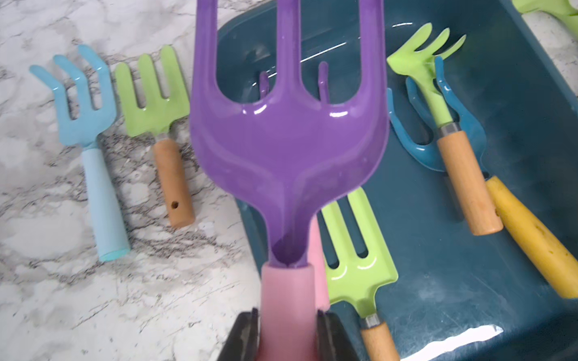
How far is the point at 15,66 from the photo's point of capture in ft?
0.97

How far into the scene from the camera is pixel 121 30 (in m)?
0.30

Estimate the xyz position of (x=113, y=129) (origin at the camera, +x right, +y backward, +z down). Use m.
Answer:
(-0.186, -0.281, -0.051)

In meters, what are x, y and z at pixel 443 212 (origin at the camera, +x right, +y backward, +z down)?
(0.139, -0.250, 0.026)

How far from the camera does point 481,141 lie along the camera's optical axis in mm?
247

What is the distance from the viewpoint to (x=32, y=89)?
0.29 metres

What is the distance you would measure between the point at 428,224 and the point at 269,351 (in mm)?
218

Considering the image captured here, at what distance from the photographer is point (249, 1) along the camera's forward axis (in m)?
0.30

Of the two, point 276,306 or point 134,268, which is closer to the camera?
point 276,306

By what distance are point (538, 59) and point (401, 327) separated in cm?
21.9

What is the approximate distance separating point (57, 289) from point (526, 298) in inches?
16.52

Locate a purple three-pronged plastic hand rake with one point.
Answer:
(286, 123)

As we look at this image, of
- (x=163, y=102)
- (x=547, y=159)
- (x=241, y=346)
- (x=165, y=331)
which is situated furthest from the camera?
(x=163, y=102)

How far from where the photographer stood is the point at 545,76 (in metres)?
0.20

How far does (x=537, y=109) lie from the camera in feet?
0.68

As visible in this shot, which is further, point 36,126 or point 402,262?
point 36,126

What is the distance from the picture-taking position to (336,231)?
9.43 inches

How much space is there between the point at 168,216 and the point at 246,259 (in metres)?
0.09
